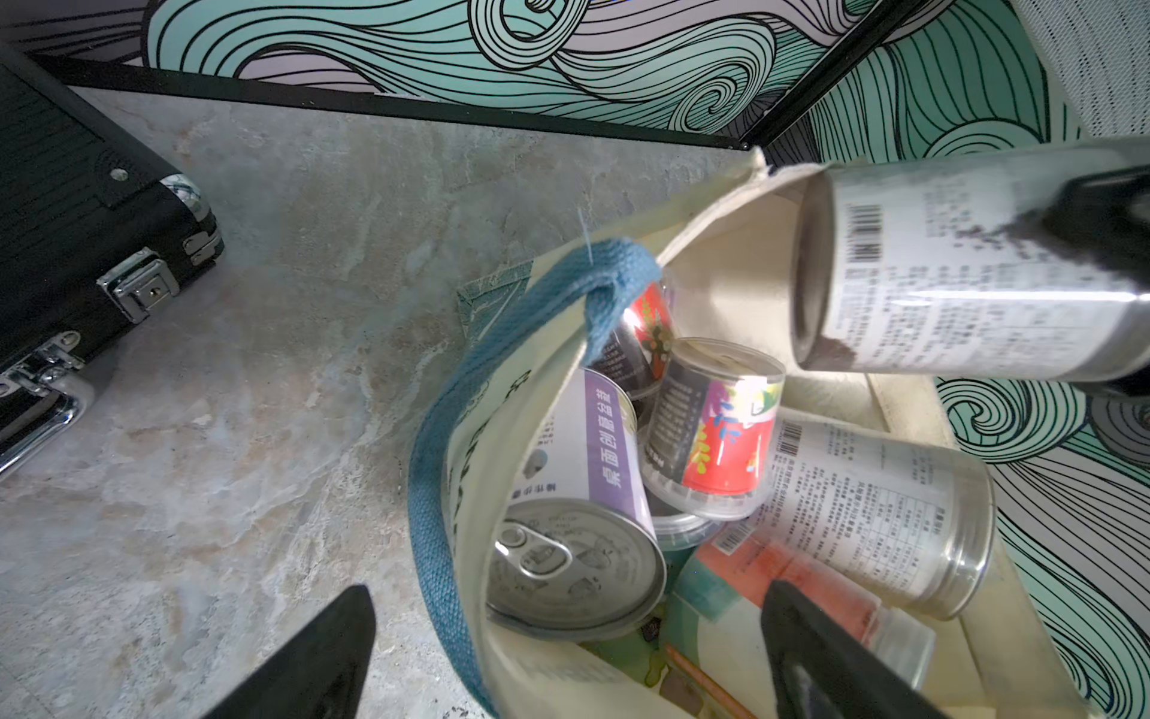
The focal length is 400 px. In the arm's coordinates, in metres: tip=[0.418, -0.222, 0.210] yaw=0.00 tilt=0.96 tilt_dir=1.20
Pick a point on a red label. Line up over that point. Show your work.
Red label: at (717, 429)
Going straight down, the gripper lands at: (426, 566)
Error right in the image ≈ 0.092 m
Error up in the image ≈ 0.056 m
Image right, in the arm's axes = (cos(yaw), sin(yaw)) = (cos(0.00), sin(0.00)) = (1.000, 0.000)
Image up, in the arm's axes = (-sin(yaw), cos(yaw)) = (0.000, 1.000)
Move = error right × image right + error up × image up = 0.092 × (1.000, 0.000) + 0.056 × (0.000, 1.000) = (0.092, 0.056) m
Goal = tip + move = (0.418, -0.222) + (0.092, 0.056) = (0.510, -0.166) m
Length of the move = √(0.092² + 0.056²) = 0.108 m
Lined up already (within 0.02 m)? 0.108 ≥ 0.02, so no
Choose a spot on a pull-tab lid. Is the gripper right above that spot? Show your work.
Pull-tab lid: at (579, 561)
Going straight down, the gripper lands at: (426, 566)
Error right in the image ≈ 0.027 m
Error up in the image ≈ 0.006 m
Image right, in the arm's axes = (cos(yaw), sin(yaw)) = (cos(0.00), sin(0.00)) = (1.000, 0.000)
Image up, in the arm's axes = (-sin(yaw), cos(yaw)) = (0.000, 1.000)
Move = error right × image right + error up × image up = 0.027 × (1.000, 0.000) + 0.006 × (0.000, 1.000) = (0.027, 0.006) m
Goal = tip + move = (0.418, -0.222) + (0.027, 0.006) = (0.445, -0.216) m
Length of the move = √(0.027² + 0.006²) = 0.028 m
Lined up (within 0.02 m)? 0.028 ≥ 0.02, so no
